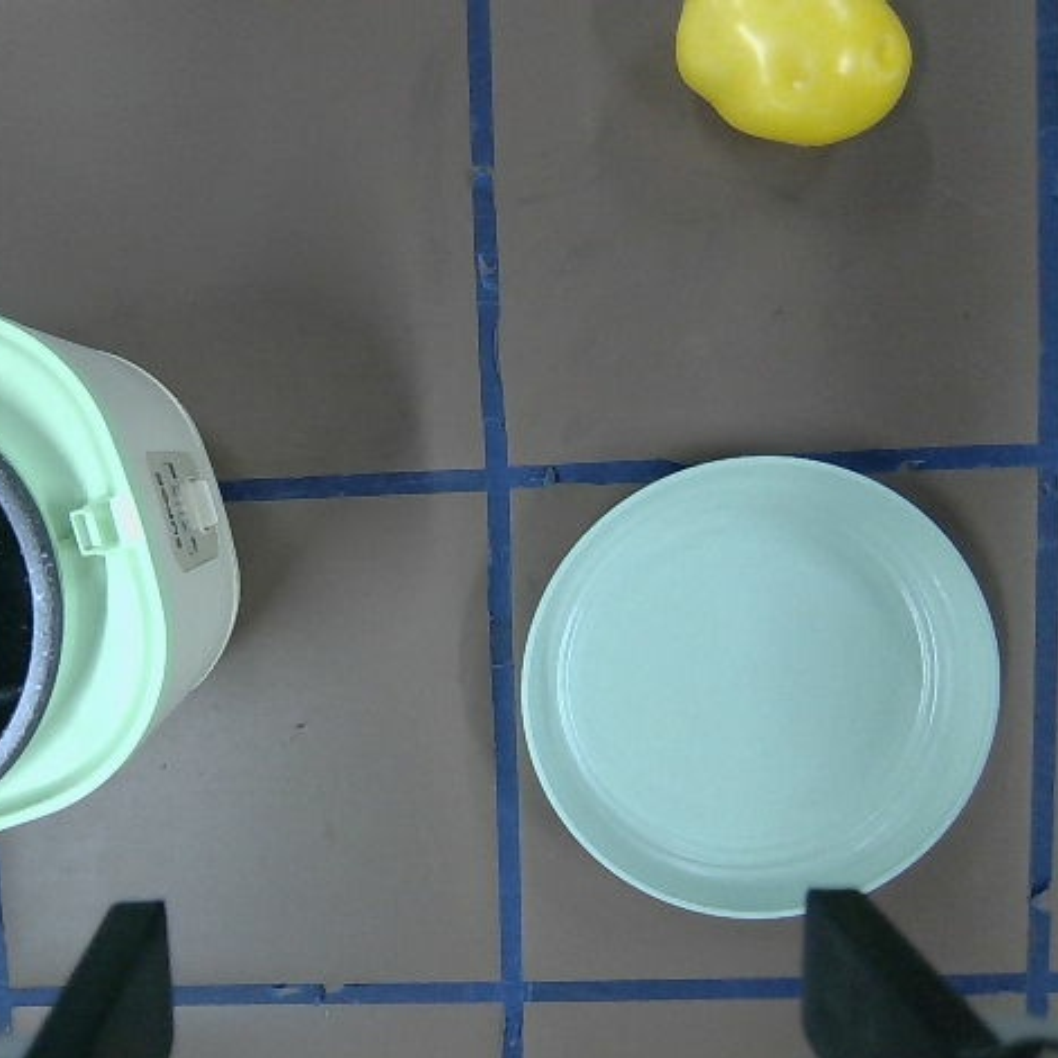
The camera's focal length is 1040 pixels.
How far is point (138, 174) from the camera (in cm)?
46.7
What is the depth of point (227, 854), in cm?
49.4
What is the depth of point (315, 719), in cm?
48.6
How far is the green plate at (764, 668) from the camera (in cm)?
44.5
